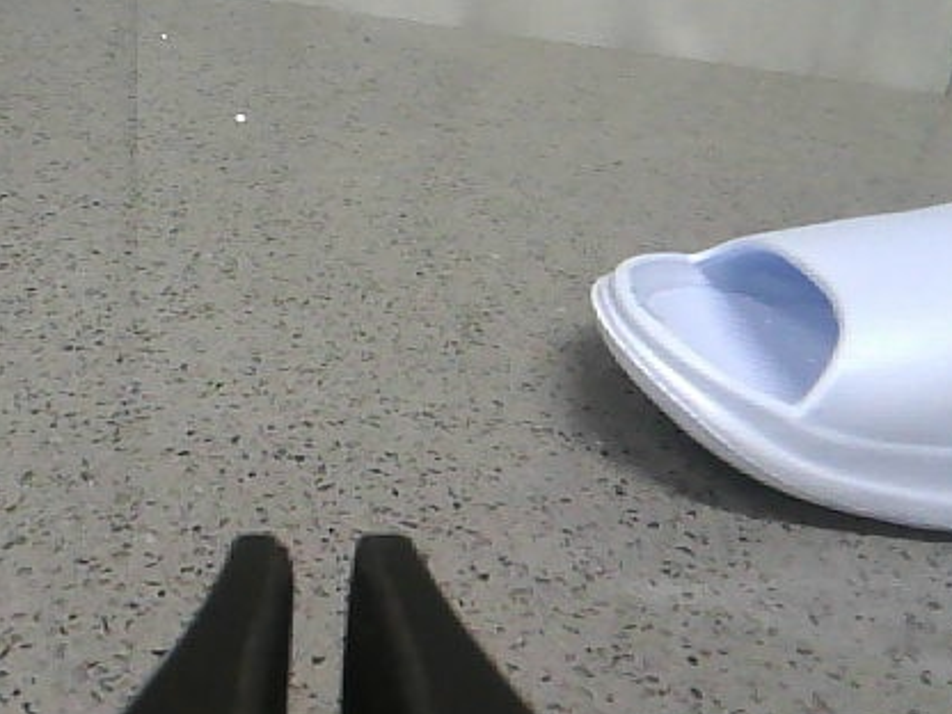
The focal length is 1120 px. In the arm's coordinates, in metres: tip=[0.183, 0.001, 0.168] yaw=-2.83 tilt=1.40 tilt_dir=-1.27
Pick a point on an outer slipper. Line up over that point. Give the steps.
Outer slipper: at (861, 362)
Spot straight below the gripper: below the image
Error right in the image ≈ 0.123 m
Error up in the image ≈ 0.122 m
Image right, in the arm's axes = (cos(yaw), sin(yaw)) = (cos(-2.83), sin(-2.83)) = (-0.952, -0.307)
Image up, in the arm's axes = (-sin(yaw), cos(yaw)) = (0.307, -0.952)
Move = error right × image right + error up × image up = 0.123 × (-0.952, -0.307) + 0.122 × (0.307, -0.952) = (-0.080, -0.154) m
Goal = tip + move = (0.183, 0.001) + (-0.080, -0.154) = (0.103, -0.153) m
Distance to move = √((-0.080)² + (-0.154)²) = 0.174 m
Lined up before the move (within 0.02 m)? 0.174 ≥ 0.02, so no
